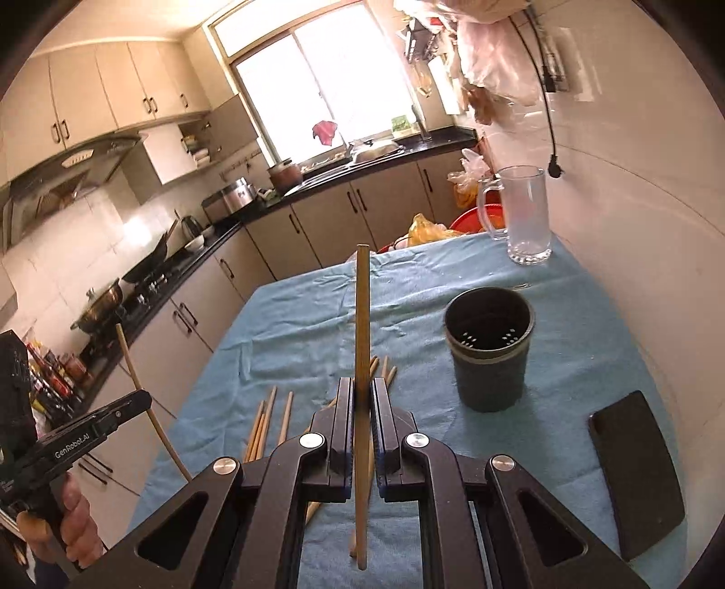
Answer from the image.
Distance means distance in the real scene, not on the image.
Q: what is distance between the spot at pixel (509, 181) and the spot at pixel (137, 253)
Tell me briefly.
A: About 189 centimetres.
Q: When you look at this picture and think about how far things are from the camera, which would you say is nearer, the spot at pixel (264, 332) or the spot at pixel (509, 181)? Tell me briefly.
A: The spot at pixel (509, 181), by the look of it.
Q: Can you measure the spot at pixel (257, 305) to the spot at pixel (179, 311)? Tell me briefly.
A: Around 71 centimetres, point to point.
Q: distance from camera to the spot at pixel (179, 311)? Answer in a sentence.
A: The spot at pixel (179, 311) sits about 106 centimetres away.
